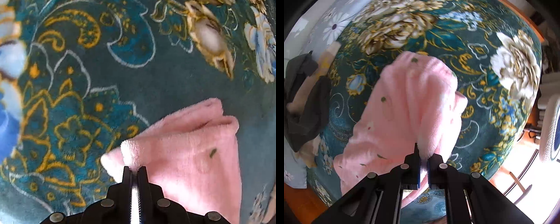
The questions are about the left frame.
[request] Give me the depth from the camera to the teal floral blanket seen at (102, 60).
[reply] It's about 6.0 inches away.
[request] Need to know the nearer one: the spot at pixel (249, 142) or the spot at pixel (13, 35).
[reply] The spot at pixel (13, 35) is the nearer one.
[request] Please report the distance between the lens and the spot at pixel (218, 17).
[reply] About 8.2 inches.
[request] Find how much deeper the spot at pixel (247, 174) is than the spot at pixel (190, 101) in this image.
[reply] 2.7 inches, approximately.
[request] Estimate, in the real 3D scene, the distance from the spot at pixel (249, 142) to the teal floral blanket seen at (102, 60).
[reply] approx 11.0 inches
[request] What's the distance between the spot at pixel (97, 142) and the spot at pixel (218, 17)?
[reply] 10.1 inches or so.
